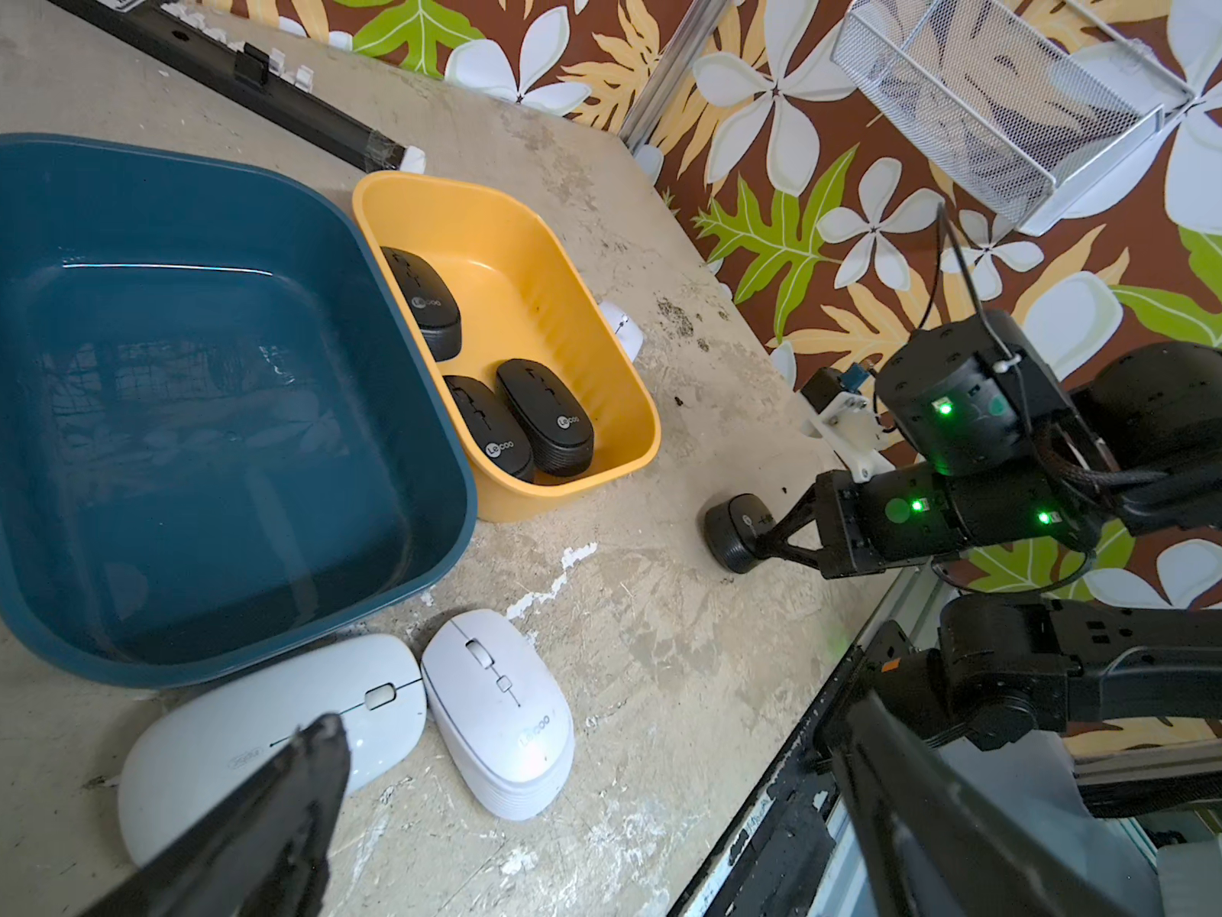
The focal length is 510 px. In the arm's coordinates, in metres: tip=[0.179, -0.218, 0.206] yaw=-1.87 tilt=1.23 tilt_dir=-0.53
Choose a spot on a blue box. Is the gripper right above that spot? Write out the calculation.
Blue box: at (198, 399)
Where the gripper would land: (359, 833)
Error right in the picture ≈ -0.133 m
Error up in the picture ≈ 0.169 m
Picture right, in the arm's axes = (cos(yaw), sin(yaw)) = (cos(-1.87), sin(-1.87)) = (-0.295, -0.956)
Picture up, in the arm's axes = (-sin(yaw), cos(yaw)) = (0.956, -0.295)
Move = error right · picture right + error up · picture up = -0.133 · (-0.295, -0.956) + 0.169 · (0.956, -0.295) = (0.201, 0.077) m
Target = tip + move = (0.179, -0.218) + (0.201, 0.077) = (0.380, -0.141) m
Length of the move = √(0.201² + 0.077²) = 0.215 m
Lined up (within 0.02 m)? 0.215 ≥ 0.02, so no
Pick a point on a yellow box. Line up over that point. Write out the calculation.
Yellow box: at (515, 231)
Where the gripper would land: (359, 833)
Error right in the picture ≈ 0.000 m
Error up in the picture ≈ 0.386 m
Picture right, in the arm's axes = (cos(yaw), sin(yaw)) = (cos(-1.87), sin(-1.87)) = (-0.295, -0.956)
Picture up, in the arm's axes = (-sin(yaw), cos(yaw)) = (0.956, -0.295)
Move = error right · picture right + error up · picture up = 0.000 · (-0.295, -0.956) + 0.386 · (0.956, -0.295) = (0.369, -0.114) m
Target = tip + move = (0.179, -0.218) + (0.369, -0.114) = (0.548, -0.332) m
Length of the move = √(0.369² + (-0.114)²) = 0.386 m
Lined up before the move (within 0.02 m)? 0.386 ≥ 0.02, so no
